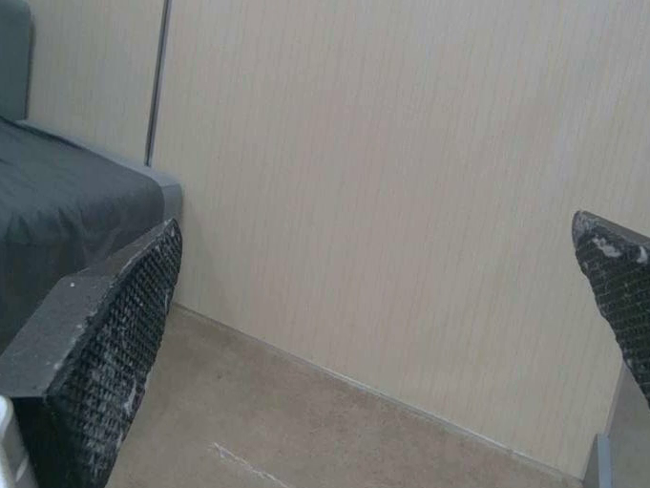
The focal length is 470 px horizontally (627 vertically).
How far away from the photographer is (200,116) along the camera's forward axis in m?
1.273

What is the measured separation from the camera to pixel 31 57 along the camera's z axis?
1.391m

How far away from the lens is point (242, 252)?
1.321 m

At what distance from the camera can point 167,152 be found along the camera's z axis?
132.9 cm

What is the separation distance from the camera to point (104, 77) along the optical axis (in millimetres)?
1337

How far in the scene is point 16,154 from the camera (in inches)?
42.36

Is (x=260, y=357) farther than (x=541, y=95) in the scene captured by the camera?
Yes

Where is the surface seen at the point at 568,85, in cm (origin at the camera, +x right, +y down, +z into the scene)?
(51.6, -25.2, 96.3)

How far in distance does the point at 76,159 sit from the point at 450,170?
924mm

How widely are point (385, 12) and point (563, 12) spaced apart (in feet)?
1.238

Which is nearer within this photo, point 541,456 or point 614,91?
point 614,91

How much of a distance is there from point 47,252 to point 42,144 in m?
0.438

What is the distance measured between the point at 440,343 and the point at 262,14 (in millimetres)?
773

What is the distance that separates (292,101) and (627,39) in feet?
2.443

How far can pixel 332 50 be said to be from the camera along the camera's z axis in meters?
1.120

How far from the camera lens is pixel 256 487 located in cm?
87.7

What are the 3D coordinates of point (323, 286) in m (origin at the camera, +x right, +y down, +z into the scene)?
(-0.005, 0.085, 1.265)

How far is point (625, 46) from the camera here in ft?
2.982

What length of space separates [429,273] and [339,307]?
0.840ft

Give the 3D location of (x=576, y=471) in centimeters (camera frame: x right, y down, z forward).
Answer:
(63.0, 42.6, 116.0)
